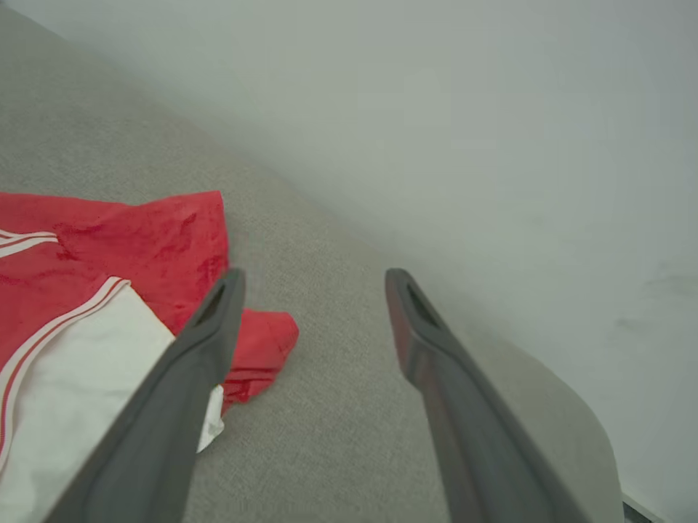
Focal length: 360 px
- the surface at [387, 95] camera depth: 0.495 m
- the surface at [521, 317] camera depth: 0.608 m
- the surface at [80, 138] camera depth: 0.334 m
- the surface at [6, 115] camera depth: 0.313 m
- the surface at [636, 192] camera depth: 0.447 m
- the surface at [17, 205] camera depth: 0.249 m
